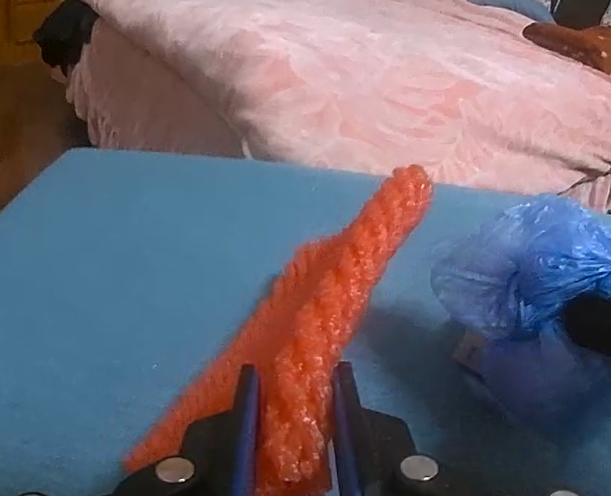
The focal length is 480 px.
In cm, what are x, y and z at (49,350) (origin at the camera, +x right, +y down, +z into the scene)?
(-12.3, 4.9, 20.5)

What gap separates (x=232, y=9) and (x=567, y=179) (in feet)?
1.94

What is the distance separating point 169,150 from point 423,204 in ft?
2.23

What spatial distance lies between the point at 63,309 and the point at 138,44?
782 millimetres

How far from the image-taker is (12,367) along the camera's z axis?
0.629 ft

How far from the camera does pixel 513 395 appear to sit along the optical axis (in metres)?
0.16

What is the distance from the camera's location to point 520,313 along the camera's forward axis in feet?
0.51

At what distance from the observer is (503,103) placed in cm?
64.1

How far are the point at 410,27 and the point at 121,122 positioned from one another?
720 millimetres

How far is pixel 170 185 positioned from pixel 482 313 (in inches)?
9.85

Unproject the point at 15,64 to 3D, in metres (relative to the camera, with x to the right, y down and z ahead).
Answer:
(-1.717, -1.101, 2.332)

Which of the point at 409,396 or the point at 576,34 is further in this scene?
the point at 576,34

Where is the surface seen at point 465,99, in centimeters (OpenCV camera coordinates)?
(21.7, -20.2, 60.5)

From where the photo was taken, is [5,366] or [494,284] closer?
[494,284]

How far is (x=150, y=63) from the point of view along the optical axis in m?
0.83

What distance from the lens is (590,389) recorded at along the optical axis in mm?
142

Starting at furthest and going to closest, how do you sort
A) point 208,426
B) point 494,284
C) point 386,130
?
point 386,130 > point 494,284 > point 208,426

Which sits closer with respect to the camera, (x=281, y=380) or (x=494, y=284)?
(x=281, y=380)

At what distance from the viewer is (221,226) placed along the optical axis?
30.7 centimetres

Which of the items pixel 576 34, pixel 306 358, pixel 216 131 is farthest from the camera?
pixel 576 34

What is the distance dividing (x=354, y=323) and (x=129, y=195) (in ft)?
0.80

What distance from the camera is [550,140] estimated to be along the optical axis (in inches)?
26.17

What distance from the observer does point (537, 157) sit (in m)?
0.64
